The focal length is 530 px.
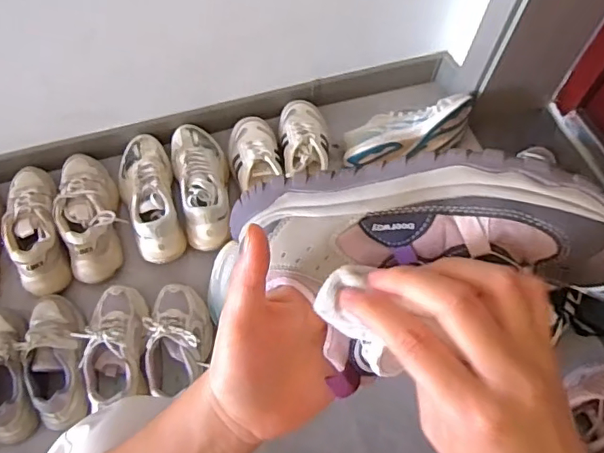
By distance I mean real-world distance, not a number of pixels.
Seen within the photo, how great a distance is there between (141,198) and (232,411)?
0.653 m

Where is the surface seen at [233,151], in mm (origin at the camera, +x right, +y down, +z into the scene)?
(-133, -143, 1009)

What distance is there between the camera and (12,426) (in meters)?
0.739

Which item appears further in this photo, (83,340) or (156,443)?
(83,340)

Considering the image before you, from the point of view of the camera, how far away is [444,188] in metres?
0.298

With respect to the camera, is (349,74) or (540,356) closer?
(540,356)

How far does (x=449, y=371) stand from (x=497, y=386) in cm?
2.0

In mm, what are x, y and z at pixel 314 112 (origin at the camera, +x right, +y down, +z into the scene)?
(21, -224, 1063)

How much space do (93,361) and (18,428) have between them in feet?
0.482

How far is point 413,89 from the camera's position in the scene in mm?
1141

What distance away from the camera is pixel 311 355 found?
0.309 meters

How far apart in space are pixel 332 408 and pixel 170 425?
20.91 inches

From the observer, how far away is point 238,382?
290 mm

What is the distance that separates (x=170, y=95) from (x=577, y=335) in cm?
81.2

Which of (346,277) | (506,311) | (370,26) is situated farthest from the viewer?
(370,26)

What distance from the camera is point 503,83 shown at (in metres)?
1.072

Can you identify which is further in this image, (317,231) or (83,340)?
(83,340)

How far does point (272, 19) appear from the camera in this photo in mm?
957

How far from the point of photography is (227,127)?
1063 millimetres

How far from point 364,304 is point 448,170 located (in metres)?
0.087

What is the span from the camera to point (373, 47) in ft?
3.509

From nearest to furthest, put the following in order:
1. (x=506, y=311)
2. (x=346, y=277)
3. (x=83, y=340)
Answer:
(x=506, y=311)
(x=346, y=277)
(x=83, y=340)

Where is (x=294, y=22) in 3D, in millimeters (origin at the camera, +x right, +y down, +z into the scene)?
(-16, -371, 975)
